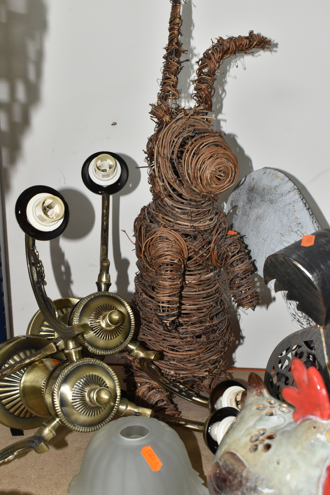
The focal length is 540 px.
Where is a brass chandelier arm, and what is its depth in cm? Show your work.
Location: (42, 292)
Endpoints: (25, 234), (66, 340)
Span in pixels = √((66 - 25)² + (340 - 234)²) = 114 px
Real span ≈ 13.7 cm
Distance from the camera = focal length × real span / span in pixels = 540 × 13.7 / 114 = 64.9 cm
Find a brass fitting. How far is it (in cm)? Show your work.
Location: (132, 409)
Endpoints: (119, 407), (153, 414)
Span in pixels = √((153 - 119)² + (414 - 407)²) = 35 px
Real span ≈ 4.3 cm
Distance from the camera = focal length × real span / span in pixels = 540 × 4.3 / 35 = 66.3 cm
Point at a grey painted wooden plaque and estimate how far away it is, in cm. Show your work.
Location: (269, 213)
Endpoints: (259, 169), (272, 287)
Span in pixels = √((272 - 259)² + (287 - 169)²) = 119 px
Real span ≈ 15.1 cm
Distance from the camera = focal length × real span / span in pixels = 540 × 15.1 / 119 = 68.5 cm
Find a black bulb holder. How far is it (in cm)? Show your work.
Location: (24, 217)
Endpoints: (24, 190), (54, 238)
Span in pixels = √((54 - 24)² + (238 - 190)²) = 57 px
Real span ≈ 6.4 cm
Distance from the camera = focal length × real span / span in pixels = 540 × 6.4 / 57 = 60.6 cm
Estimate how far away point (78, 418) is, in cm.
63.2
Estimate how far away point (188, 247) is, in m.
0.663
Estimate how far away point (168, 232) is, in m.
0.649
